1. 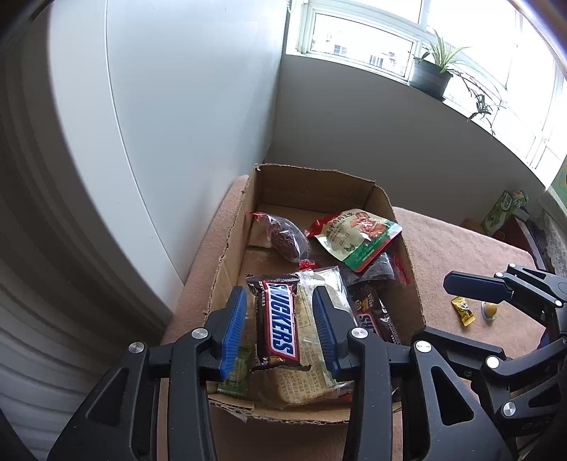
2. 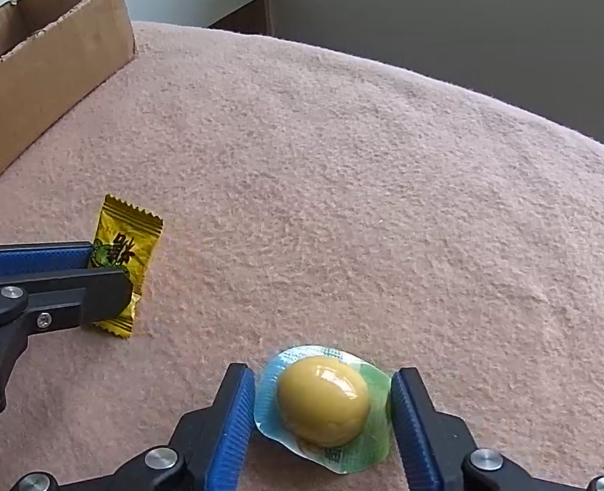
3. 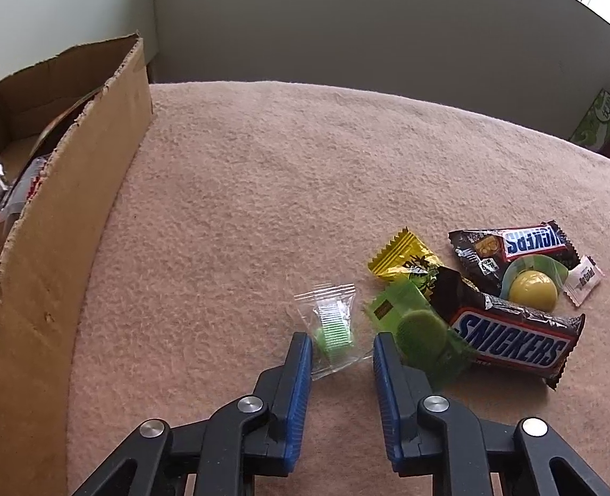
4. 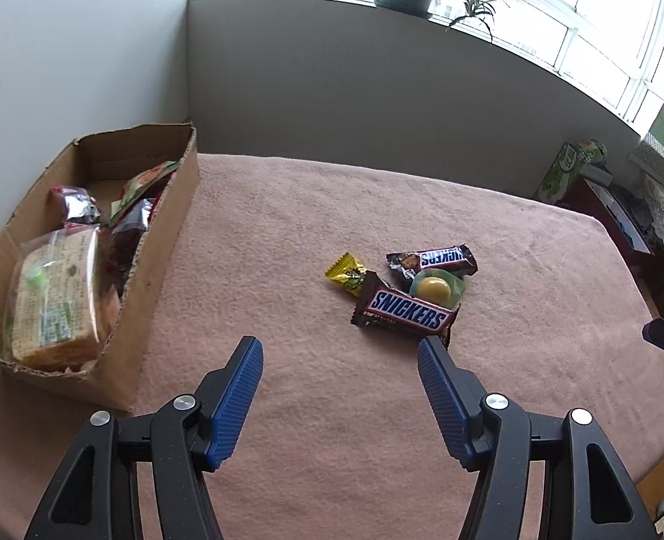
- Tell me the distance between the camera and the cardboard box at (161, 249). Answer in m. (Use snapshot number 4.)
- 0.21 m.
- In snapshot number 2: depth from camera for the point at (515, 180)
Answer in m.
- 0.18 m.
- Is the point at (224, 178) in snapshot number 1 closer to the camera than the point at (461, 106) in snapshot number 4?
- Yes.
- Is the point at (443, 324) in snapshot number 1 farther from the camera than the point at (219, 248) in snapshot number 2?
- Yes.
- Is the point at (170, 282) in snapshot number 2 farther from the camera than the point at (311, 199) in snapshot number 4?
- No.
